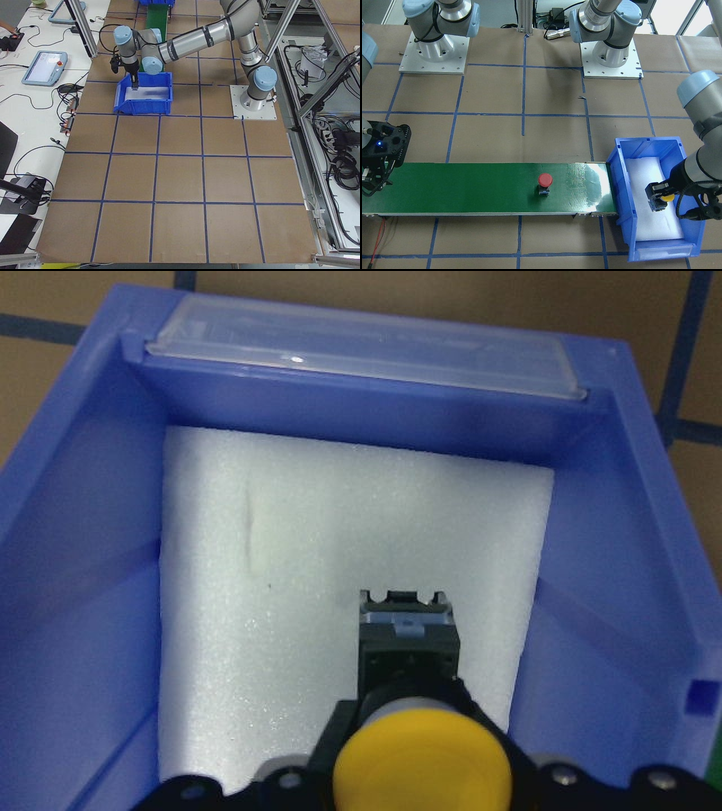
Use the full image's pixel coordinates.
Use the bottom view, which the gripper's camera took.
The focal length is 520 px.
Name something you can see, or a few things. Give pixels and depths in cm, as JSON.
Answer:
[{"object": "yellow button", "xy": [423, 762], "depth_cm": 11.0}]

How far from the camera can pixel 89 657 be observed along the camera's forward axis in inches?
7.36

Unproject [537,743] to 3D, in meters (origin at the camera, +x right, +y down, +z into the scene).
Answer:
(0.044, 0.052, 0.135)

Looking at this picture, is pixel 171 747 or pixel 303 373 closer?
pixel 303 373

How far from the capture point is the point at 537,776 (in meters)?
0.119

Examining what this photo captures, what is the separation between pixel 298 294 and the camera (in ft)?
0.797

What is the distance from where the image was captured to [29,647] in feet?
0.494

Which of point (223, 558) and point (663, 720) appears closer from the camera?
point (663, 720)

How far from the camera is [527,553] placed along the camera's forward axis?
0.235 m

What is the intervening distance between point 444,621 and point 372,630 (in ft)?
0.079

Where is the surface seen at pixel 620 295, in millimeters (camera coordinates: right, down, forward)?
(121, -117, 246)

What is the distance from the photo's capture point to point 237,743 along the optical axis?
0.247m

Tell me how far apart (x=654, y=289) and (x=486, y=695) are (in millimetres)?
208

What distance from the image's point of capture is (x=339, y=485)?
22.8cm

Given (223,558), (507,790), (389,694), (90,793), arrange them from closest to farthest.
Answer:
(507,790)
(389,694)
(90,793)
(223,558)

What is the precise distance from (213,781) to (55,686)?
3.36 inches

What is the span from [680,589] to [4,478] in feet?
0.612

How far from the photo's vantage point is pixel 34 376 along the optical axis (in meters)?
0.246
